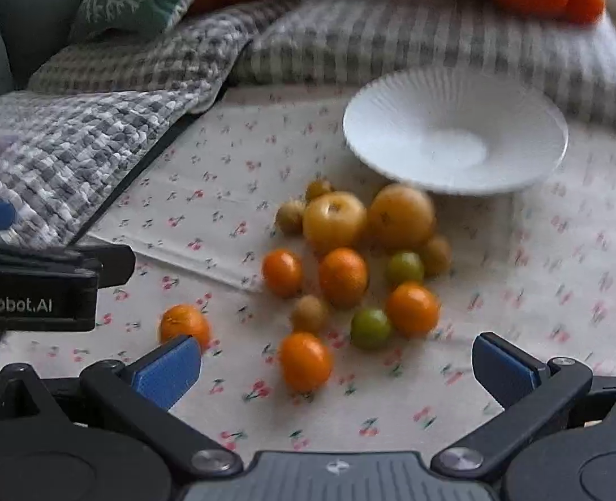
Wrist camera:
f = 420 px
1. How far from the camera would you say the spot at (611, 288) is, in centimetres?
Around 27.0 cm.
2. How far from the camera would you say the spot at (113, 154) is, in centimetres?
Around 42.1 cm.
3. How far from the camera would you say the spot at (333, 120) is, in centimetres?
Around 45.4 cm.
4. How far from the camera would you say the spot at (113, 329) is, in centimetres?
Around 31.7 cm.
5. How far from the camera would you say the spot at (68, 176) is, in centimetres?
Around 39.3 cm.
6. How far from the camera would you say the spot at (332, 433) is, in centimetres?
Around 24.2 cm.
